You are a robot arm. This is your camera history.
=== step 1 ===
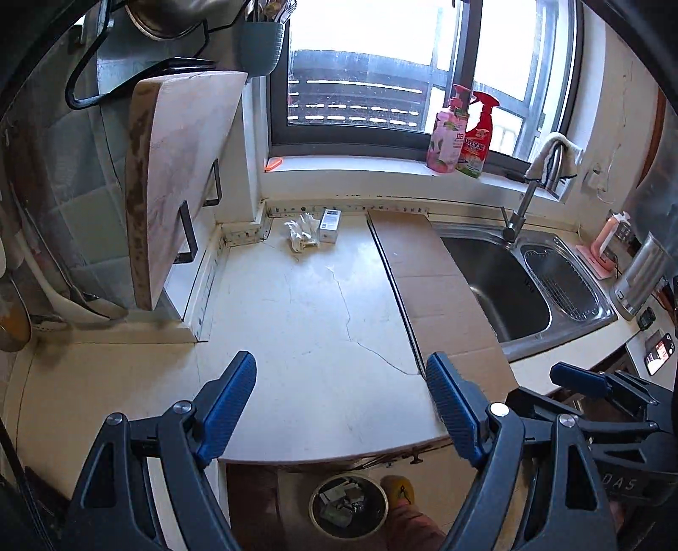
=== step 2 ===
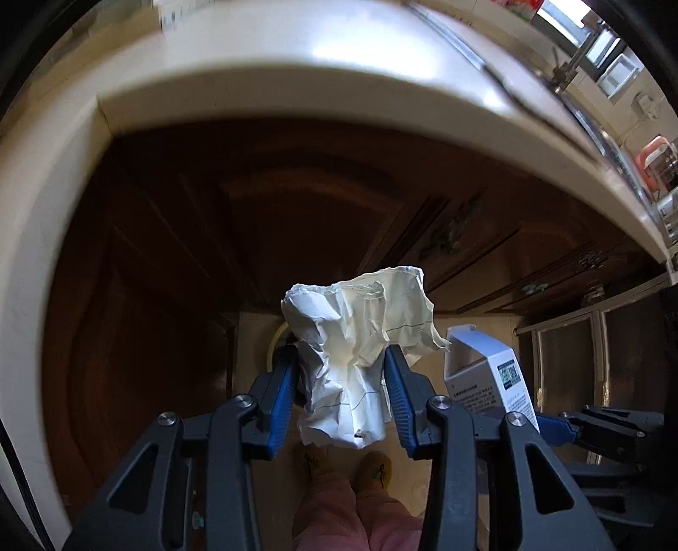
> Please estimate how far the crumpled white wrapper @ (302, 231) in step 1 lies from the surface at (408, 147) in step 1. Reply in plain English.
The vector from the crumpled white wrapper @ (302, 231) in step 1 to the surface at (408, 147) in step 1 has a length of 44.6 centimeters.
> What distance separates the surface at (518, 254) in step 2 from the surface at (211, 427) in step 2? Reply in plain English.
The real-world distance between the surface at (518, 254) in step 2 and the surface at (211, 427) in step 2 is approximately 47.1 centimeters.
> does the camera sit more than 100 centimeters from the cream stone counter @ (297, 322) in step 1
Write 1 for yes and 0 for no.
0
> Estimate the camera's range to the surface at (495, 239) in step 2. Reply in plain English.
Looking through the camera, the surface at (495, 239) in step 2 is about 32.1 centimeters away.
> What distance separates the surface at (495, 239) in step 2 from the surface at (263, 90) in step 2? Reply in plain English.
The direct distance between the surface at (495, 239) in step 2 and the surface at (263, 90) in step 2 works out to 34.1 centimeters.
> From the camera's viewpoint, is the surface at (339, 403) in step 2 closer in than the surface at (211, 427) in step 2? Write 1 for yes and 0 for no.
0
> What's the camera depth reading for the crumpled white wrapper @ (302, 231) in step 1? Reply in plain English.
From the lens, the crumpled white wrapper @ (302, 231) in step 1 is about 53.4 centimeters away.
